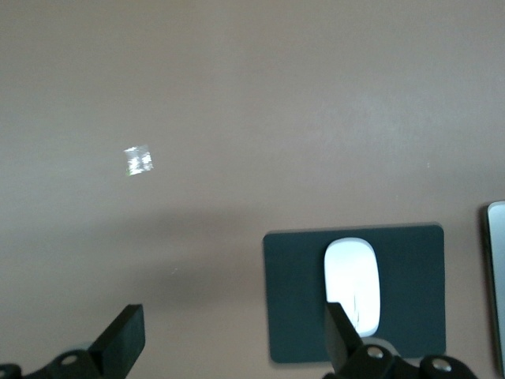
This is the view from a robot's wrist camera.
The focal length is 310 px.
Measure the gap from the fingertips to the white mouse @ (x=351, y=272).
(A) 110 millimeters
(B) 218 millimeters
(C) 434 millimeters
B

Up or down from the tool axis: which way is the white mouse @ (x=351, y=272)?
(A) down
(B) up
A

